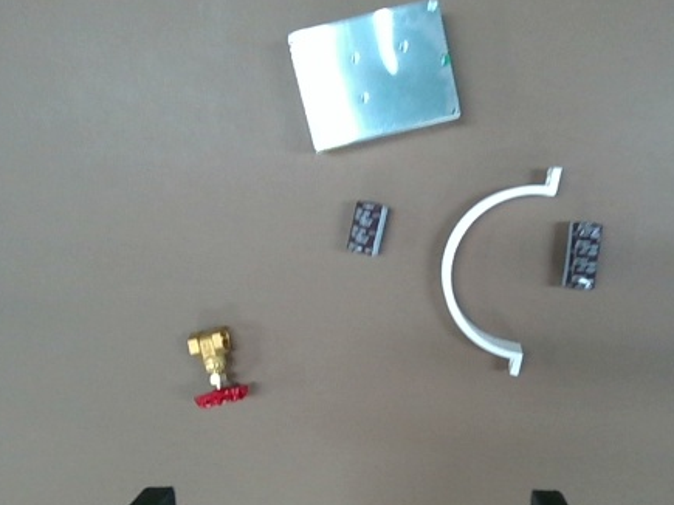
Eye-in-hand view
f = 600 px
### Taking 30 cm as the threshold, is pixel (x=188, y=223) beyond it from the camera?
Yes

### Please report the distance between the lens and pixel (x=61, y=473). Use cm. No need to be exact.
65 cm

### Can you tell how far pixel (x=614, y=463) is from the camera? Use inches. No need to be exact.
23 in

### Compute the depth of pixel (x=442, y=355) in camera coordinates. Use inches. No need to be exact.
23 in

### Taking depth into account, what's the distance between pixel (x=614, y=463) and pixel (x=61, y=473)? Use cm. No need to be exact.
59 cm

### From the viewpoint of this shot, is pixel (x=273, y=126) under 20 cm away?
No

